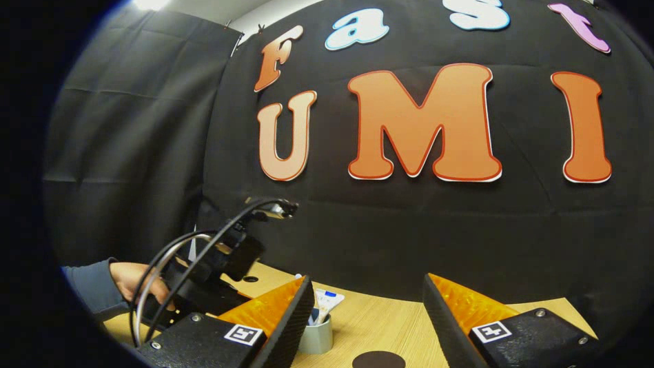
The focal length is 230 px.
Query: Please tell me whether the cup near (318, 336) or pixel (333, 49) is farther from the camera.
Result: pixel (333, 49)
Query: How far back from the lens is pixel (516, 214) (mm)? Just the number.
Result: 315
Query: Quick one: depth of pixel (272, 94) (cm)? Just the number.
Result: 74.5
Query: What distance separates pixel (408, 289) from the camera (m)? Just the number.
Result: 0.470
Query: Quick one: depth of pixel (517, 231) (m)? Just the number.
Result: 0.312
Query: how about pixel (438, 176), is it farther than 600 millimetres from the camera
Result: No
